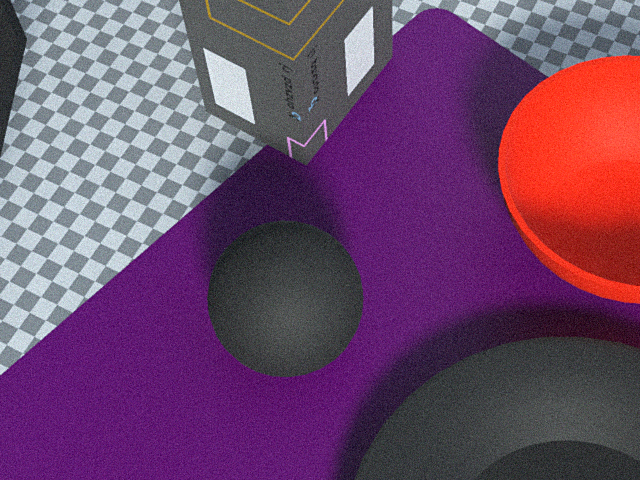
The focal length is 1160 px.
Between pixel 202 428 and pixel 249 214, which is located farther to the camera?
pixel 249 214

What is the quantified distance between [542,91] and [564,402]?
0.462 feet

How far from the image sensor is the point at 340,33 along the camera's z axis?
526mm

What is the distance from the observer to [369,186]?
560 millimetres

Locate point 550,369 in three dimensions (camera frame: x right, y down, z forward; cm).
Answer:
(9.8, 5.5, 49.1)

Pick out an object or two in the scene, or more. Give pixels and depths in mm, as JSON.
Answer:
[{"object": "ball", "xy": [285, 298], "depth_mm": 462}]

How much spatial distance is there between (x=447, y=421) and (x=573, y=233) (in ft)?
0.376

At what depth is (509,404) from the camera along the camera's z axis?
1.603 ft

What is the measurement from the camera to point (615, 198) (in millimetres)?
544

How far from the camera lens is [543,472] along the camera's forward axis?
48.1cm

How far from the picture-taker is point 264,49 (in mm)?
504

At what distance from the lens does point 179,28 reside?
0.617m

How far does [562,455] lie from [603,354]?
4.6 centimetres

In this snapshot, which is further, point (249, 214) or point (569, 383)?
point (249, 214)

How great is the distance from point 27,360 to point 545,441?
23.3 centimetres

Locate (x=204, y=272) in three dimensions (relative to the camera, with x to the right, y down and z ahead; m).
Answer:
(-0.054, 0.015, 0.542)

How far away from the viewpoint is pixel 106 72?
23.81 inches
